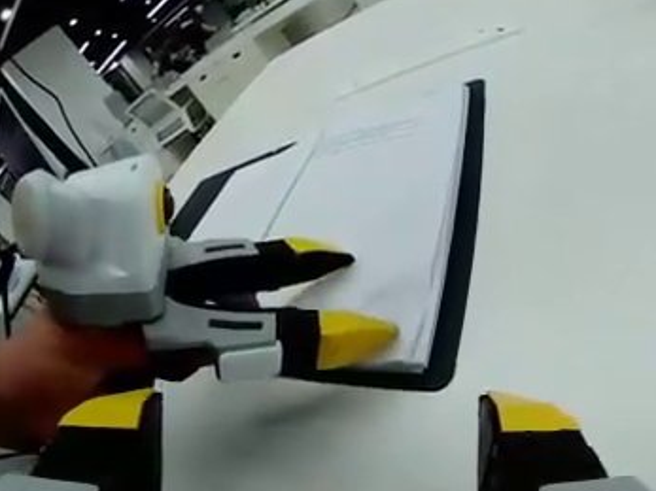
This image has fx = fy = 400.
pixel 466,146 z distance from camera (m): 0.31
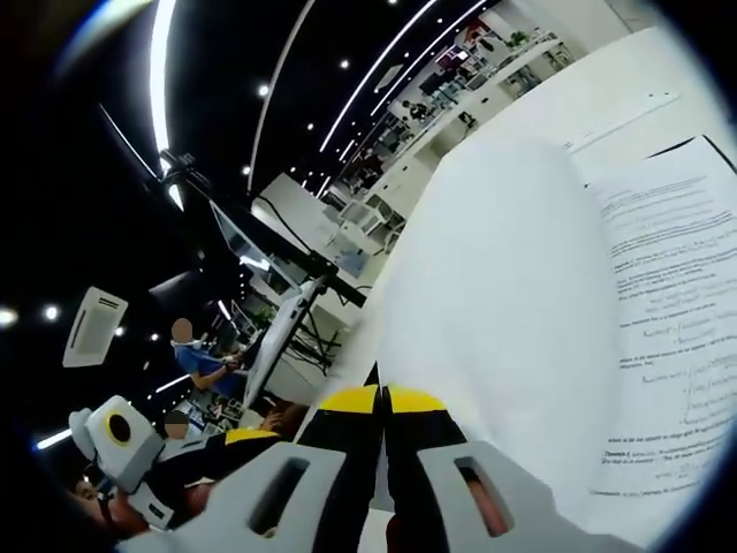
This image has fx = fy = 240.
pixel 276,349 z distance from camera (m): 0.39
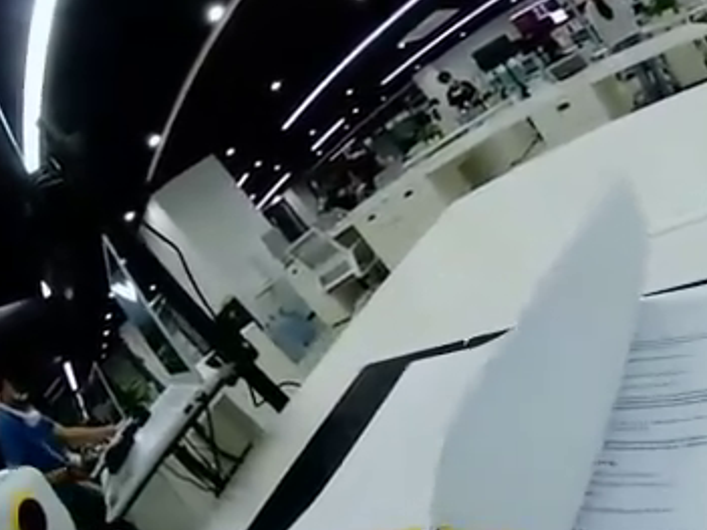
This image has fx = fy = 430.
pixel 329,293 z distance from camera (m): 3.61
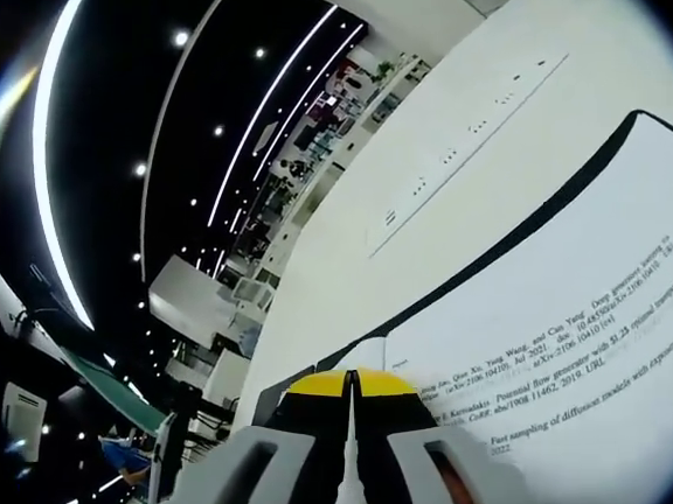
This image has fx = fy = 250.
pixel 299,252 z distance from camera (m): 0.69
